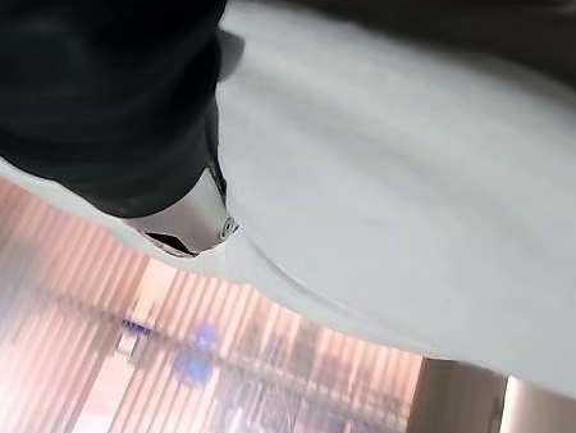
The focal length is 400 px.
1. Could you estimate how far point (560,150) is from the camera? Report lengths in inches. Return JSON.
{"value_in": 3.4}
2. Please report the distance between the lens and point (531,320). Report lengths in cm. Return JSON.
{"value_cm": 15.1}
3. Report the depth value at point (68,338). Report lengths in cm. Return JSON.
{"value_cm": 144.4}
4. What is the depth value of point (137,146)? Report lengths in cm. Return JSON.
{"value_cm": 8.7}
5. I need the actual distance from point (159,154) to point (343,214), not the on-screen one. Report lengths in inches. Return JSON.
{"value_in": 2.4}
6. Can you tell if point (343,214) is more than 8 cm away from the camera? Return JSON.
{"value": true}
